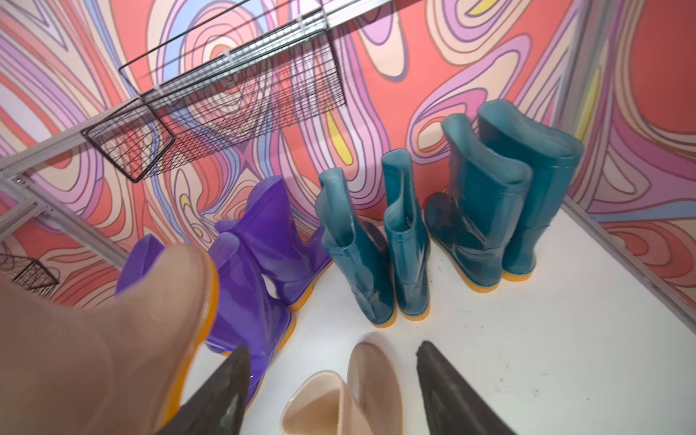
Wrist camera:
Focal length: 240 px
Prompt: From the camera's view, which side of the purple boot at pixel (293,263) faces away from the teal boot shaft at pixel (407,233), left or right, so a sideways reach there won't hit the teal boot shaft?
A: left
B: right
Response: A: left

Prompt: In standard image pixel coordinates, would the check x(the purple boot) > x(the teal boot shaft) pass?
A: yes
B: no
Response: B: no

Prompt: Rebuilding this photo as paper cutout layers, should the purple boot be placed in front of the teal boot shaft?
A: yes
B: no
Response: B: no

